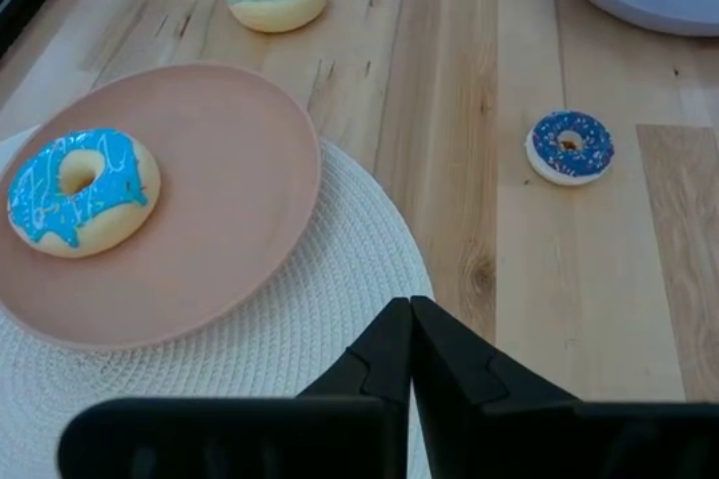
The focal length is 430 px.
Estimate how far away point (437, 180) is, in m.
0.265
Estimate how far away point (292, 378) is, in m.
0.212
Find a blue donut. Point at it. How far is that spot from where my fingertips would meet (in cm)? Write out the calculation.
Where the fingertips would meet: pixel (413, 320), depth ≈ 11.0 cm
Blue donut: pixel (45, 210), depth ≈ 22.8 cm
Forward = object depth - fingertip depth = 22.8 - 11.0 = 11.8 cm
Right of the fingertips ≈ -18.5 cm
Down from the fingertips ≈ -3.7 cm
Total distance = sqrt(forward^2 + right^2 + down^2) = sqrt(11.8^2 + (-18.5)^2 + (-3.7)^2) = 22.3 cm
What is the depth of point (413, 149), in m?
0.277
